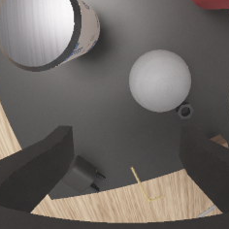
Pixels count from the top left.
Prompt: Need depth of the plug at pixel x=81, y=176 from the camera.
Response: Looks like 26.8 centimetres.

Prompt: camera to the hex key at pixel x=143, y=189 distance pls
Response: Approximately 31.1 centimetres.

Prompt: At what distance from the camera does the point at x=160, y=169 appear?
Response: Maybe 30.1 centimetres.

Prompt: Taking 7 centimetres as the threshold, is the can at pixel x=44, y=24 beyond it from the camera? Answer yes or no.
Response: Yes.

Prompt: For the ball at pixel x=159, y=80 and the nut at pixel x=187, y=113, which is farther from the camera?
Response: I think the nut.

